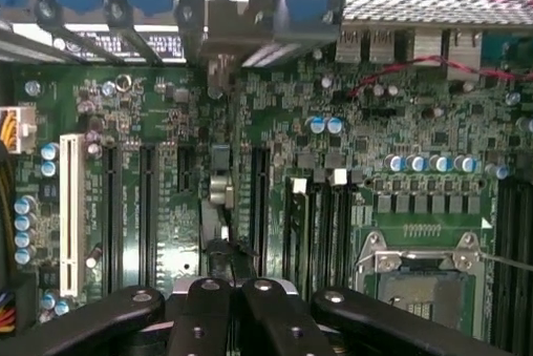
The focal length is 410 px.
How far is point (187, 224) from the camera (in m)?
0.23
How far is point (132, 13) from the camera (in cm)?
11.8
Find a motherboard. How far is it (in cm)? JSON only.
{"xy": [356, 171], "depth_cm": 21.5}
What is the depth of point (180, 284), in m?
0.11
